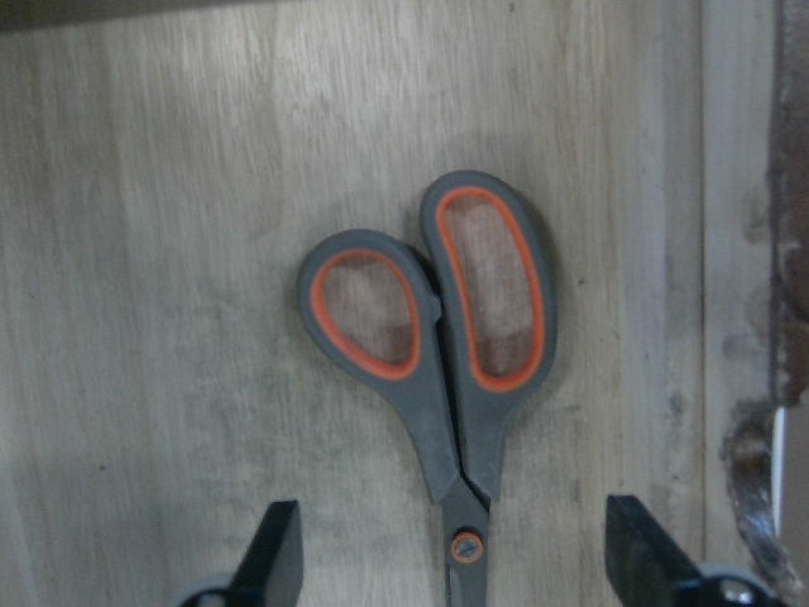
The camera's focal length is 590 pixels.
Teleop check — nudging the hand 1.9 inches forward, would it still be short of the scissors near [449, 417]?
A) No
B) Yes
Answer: A) No
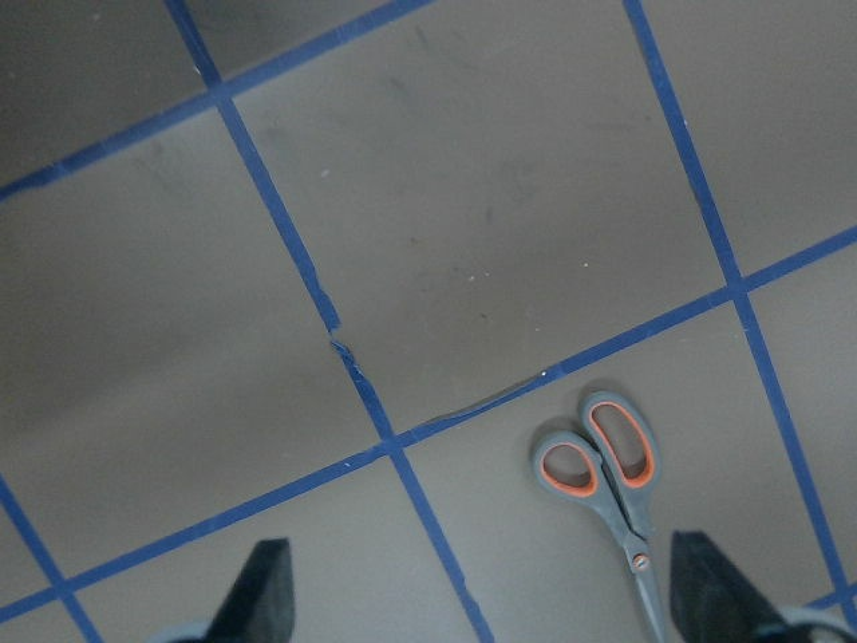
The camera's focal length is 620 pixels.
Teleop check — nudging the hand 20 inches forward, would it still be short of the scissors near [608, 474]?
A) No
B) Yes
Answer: A) No
